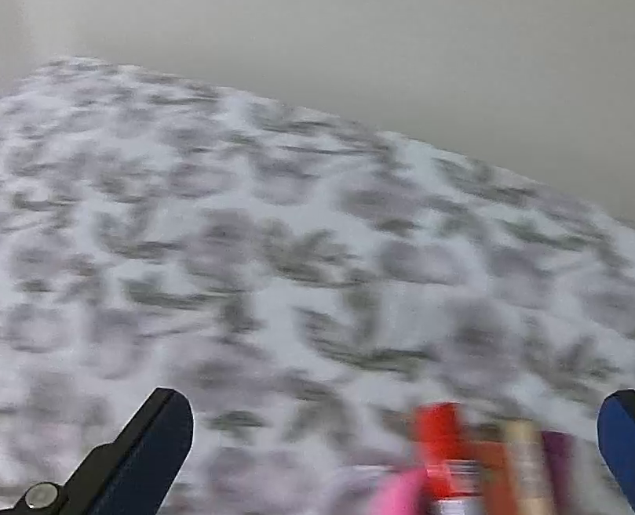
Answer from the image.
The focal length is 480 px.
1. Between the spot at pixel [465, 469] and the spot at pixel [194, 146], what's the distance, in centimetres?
37.1 centimetres
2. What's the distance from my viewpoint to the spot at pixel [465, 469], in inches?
8.1 inches
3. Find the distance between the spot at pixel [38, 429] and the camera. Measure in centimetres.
26.8 centimetres
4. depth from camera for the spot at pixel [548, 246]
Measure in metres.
0.349 metres
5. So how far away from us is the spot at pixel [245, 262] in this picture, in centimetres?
35.3 centimetres
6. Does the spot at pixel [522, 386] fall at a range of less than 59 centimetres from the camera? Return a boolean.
true
